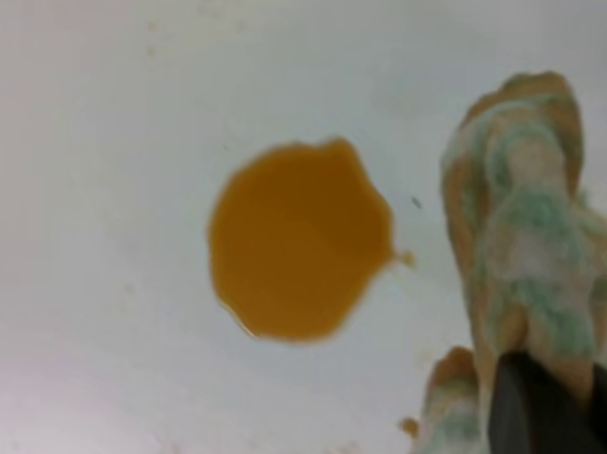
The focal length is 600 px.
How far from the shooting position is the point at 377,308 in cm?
26.4

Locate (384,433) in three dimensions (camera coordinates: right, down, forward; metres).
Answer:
(0.036, 0.092, 0.269)

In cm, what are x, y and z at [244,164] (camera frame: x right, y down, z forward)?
(-2.7, -2.9, 27.6)

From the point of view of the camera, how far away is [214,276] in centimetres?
27.9

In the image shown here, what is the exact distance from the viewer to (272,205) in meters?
0.27

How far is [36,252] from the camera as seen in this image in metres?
0.30

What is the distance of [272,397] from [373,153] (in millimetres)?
121

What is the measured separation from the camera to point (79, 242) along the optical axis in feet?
0.97

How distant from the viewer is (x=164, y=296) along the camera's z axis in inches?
11.39

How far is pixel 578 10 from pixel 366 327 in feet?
0.52

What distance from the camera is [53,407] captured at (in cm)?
30.3

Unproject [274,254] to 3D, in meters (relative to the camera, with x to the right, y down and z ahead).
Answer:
(-0.013, 0.013, 0.272)

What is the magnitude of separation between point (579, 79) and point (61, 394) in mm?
280

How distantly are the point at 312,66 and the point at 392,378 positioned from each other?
0.14 metres

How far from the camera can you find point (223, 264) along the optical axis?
27.8 centimetres

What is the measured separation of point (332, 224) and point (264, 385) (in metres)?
0.08

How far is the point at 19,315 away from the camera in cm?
30.5

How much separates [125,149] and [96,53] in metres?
0.05
